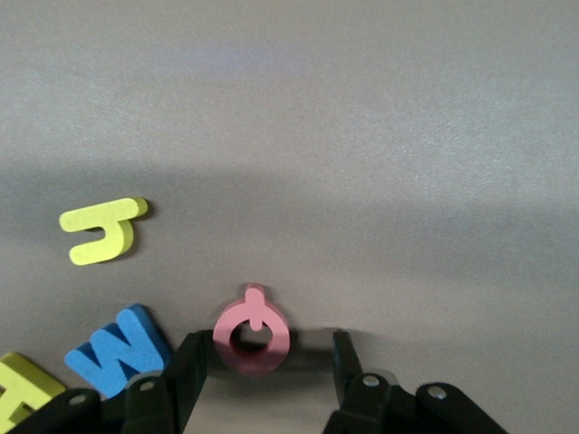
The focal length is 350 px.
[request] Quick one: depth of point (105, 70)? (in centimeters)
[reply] Looks like 14.2 centimeters.
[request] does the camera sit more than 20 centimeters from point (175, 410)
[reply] no
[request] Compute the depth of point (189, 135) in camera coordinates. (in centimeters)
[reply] 14.5 centimeters or so.
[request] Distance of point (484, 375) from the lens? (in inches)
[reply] Roughly 6.2 inches.
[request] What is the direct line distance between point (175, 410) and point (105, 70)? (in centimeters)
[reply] 13.4 centimeters
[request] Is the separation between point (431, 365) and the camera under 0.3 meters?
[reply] yes
